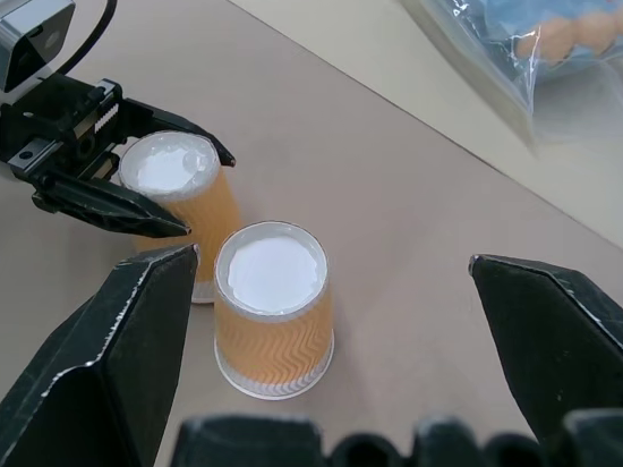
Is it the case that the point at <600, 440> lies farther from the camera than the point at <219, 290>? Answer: Nope.
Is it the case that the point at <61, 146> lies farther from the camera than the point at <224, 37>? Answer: Nope.
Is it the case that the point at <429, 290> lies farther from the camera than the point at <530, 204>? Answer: Nope.
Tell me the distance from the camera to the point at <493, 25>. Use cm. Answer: 40.0 cm.
